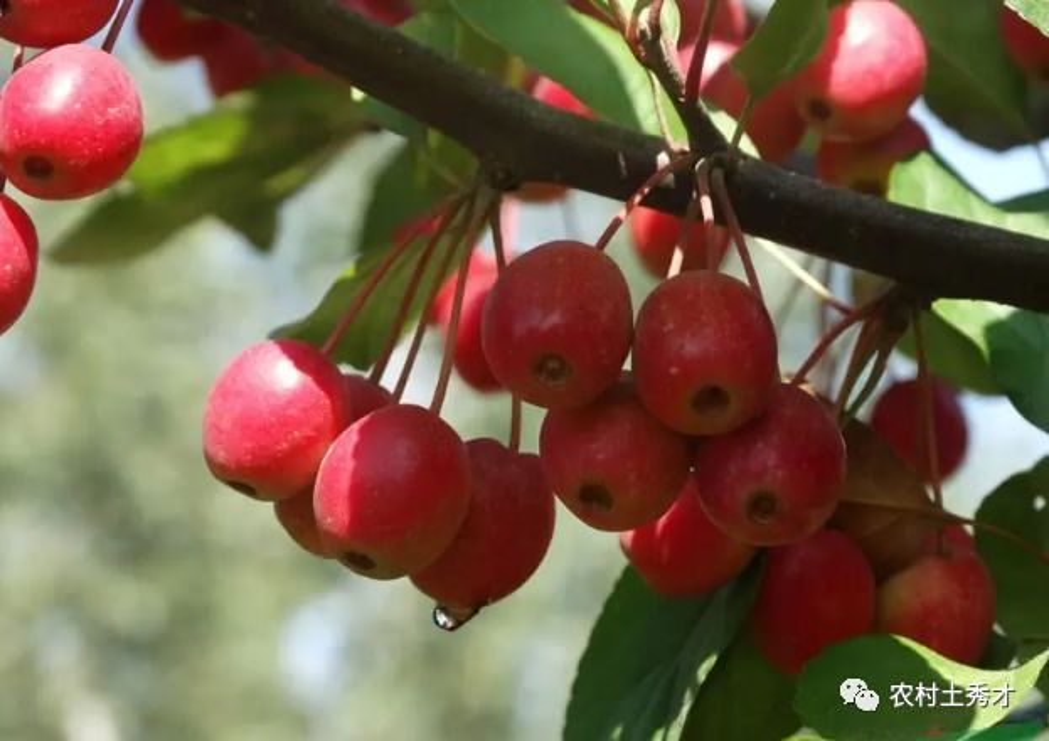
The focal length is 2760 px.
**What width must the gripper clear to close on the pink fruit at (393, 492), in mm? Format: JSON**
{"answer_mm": 20}

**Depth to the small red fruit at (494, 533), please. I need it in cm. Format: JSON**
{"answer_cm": 32.4}

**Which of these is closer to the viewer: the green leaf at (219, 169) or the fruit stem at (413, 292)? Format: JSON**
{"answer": "fruit stem"}

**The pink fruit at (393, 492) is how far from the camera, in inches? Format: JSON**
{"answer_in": 12.3}

